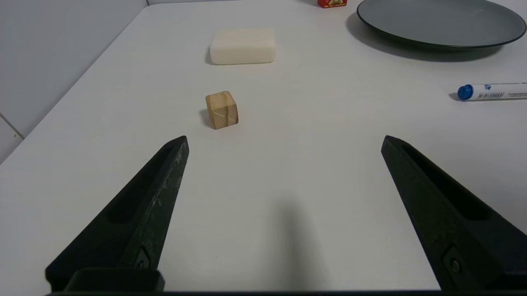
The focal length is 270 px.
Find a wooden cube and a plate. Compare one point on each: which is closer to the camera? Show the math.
Wooden cube: at (222, 107), depth ≈ 25.2 cm
Plate: at (445, 24), depth ≈ 40.2 cm
Depths: 25.2 < 40.2
Answer: wooden cube
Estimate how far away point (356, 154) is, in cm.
23.6
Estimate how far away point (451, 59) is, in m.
0.339
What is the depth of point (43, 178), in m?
0.232
